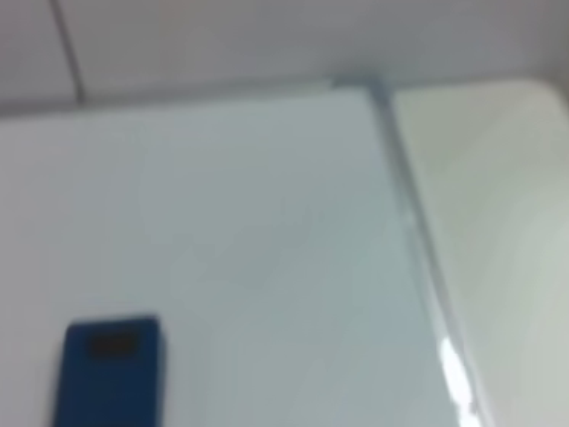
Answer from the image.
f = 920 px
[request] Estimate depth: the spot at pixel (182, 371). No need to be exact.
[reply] 50 centimetres.
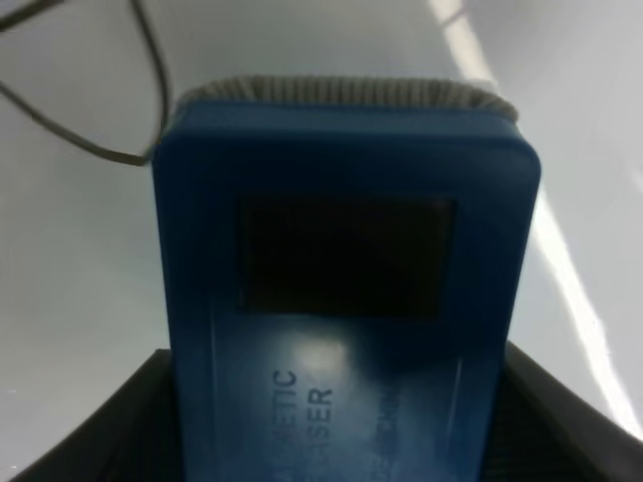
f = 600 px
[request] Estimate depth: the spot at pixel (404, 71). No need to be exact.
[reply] 15 centimetres.
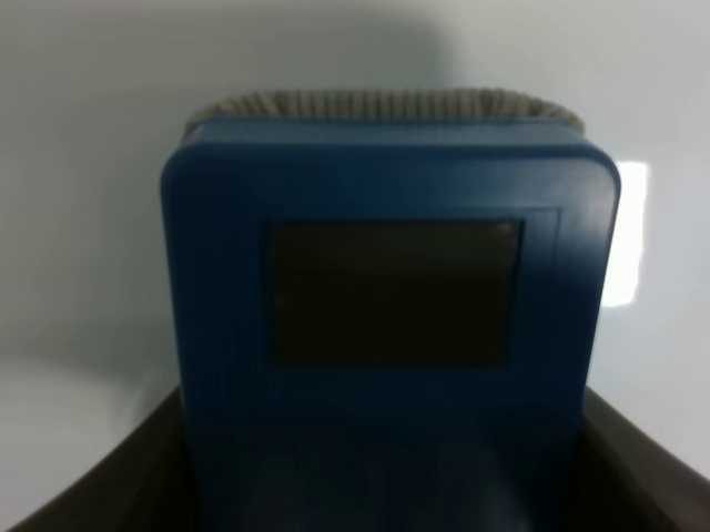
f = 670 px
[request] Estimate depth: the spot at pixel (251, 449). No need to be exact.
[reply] 9 centimetres.
